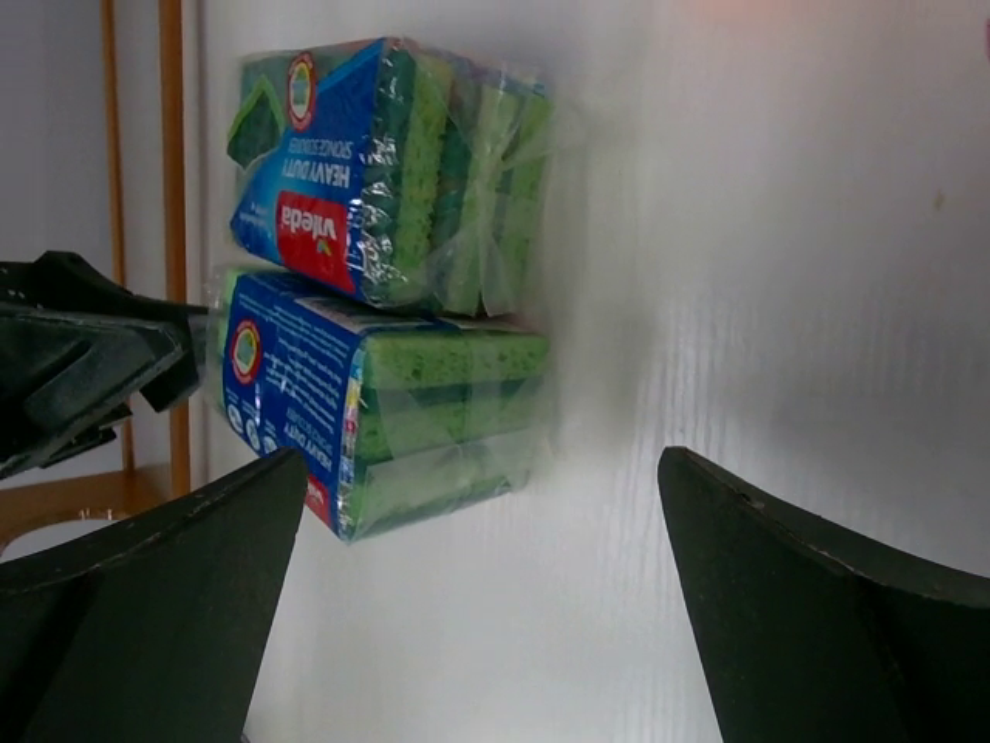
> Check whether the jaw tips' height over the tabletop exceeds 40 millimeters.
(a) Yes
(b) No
(a) Yes
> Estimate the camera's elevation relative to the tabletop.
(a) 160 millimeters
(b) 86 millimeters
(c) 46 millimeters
(a) 160 millimeters
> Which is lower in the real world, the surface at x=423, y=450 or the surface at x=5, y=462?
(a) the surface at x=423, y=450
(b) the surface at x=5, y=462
(a) the surface at x=423, y=450
